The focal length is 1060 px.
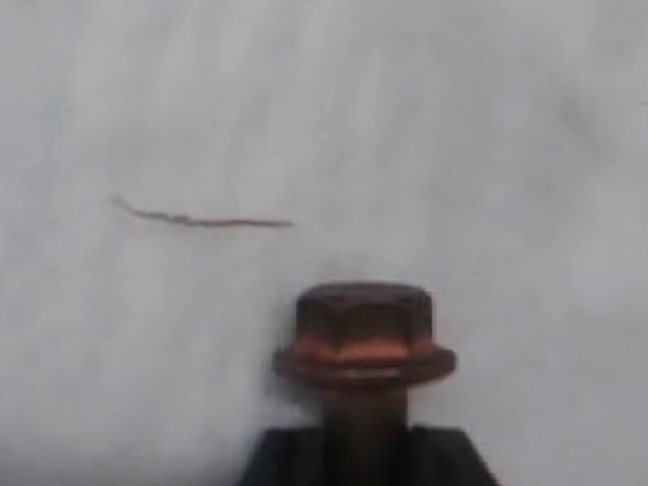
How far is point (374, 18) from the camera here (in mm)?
122

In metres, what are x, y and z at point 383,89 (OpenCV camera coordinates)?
(0.007, -0.018, 0.122)

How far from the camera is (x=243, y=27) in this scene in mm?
114

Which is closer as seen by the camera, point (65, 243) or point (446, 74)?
point (65, 243)

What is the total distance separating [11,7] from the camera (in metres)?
0.104

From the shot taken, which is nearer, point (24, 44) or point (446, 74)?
point (24, 44)

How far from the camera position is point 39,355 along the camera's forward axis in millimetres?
105

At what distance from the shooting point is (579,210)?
134mm

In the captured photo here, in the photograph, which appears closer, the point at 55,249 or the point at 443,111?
the point at 55,249

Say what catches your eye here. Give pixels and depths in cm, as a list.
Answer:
- bolt (366, 374): 11.2 cm

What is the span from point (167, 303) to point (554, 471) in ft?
0.177

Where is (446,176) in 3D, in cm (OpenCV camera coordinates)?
(1.4, -0.8, 12.6)

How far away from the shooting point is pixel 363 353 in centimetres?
11.4

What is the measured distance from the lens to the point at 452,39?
4.98 inches

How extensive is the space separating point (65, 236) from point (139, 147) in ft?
0.038

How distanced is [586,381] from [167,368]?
0.181 ft

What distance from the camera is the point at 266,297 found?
11.5cm

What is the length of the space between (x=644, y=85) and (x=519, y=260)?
0.102 feet
